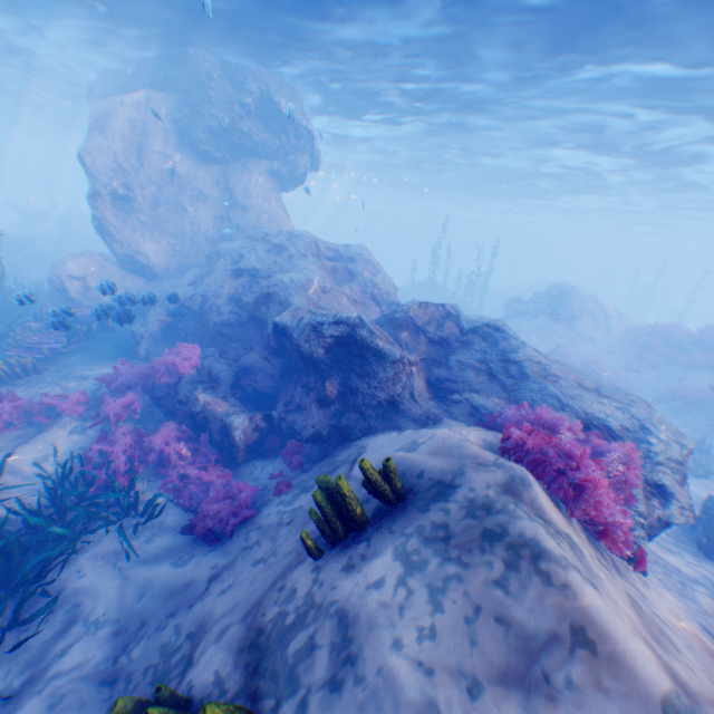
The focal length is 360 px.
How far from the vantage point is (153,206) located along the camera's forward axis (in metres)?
16.6

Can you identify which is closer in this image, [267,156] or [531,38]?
[531,38]

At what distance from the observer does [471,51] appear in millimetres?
13281

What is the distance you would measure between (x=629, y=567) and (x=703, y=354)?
19672 mm

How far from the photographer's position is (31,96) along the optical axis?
28.1m

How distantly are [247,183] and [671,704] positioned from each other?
67.9ft

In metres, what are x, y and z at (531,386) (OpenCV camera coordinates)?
(3.65, 0.62, 7.45)

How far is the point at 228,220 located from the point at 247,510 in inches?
613

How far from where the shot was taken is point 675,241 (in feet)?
187

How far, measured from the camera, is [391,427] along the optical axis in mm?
7250

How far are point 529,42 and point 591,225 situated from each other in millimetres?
51278

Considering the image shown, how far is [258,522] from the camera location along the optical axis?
5922mm

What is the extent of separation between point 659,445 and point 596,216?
163 feet

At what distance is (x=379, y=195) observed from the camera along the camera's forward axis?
54781 mm

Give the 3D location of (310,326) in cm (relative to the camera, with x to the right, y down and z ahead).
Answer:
(-107, -71, 822)

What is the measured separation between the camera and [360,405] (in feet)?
25.2

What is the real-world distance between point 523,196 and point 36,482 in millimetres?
45099

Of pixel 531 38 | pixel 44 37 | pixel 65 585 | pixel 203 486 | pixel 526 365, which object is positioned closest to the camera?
pixel 65 585

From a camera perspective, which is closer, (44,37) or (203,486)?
(203,486)

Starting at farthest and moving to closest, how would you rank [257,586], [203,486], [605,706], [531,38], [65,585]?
[531,38], [203,486], [65,585], [257,586], [605,706]

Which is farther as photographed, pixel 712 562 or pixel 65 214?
pixel 65 214

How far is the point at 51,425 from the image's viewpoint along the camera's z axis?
8430 millimetres

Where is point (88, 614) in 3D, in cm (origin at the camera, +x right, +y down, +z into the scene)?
(-385, 369, 512)
